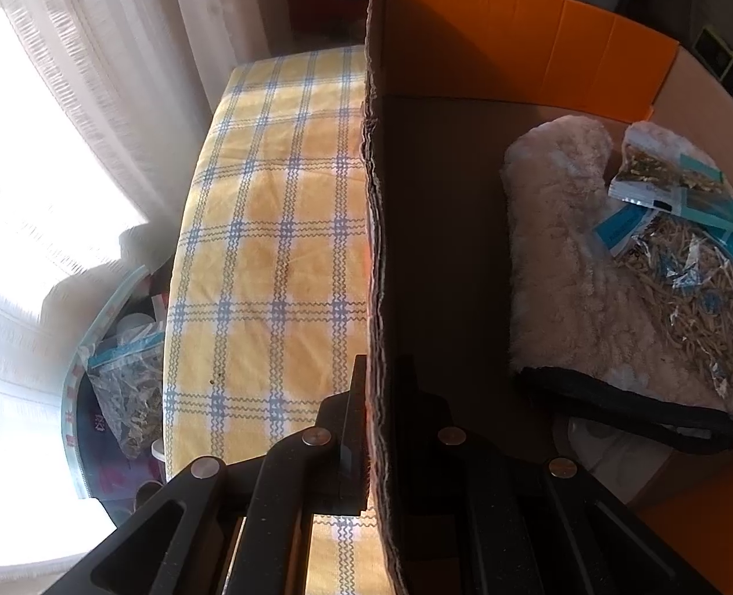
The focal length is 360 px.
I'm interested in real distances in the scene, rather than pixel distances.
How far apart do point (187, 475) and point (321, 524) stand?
0.121 m

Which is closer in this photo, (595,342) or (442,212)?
(595,342)

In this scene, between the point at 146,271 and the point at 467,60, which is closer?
the point at 467,60

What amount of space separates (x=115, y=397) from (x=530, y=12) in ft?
1.836

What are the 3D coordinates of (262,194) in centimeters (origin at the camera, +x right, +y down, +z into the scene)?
(-7.0, -6.9, 22.7)

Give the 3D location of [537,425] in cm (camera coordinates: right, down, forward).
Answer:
(7.7, 5.8, 14.2)

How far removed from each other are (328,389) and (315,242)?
0.089 meters

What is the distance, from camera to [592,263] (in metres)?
0.140

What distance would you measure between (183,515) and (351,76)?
308 mm

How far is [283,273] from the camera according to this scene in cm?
20.9

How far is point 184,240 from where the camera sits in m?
0.223

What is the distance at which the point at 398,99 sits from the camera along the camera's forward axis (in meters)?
0.208

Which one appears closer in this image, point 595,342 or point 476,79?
point 595,342

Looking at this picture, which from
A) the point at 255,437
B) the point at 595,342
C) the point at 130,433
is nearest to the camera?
the point at 595,342

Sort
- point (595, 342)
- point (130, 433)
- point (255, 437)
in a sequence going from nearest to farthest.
point (595, 342) → point (255, 437) → point (130, 433)

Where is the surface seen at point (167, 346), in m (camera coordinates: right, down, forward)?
(-0.125, 0.030, 0.199)

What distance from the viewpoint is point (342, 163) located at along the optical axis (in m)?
0.236

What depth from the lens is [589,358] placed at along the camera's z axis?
0.129m

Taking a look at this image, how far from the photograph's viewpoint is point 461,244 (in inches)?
6.88

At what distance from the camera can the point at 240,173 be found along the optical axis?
23.4cm

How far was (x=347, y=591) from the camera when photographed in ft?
0.462

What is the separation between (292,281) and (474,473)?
0.533 feet

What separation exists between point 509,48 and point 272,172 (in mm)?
175
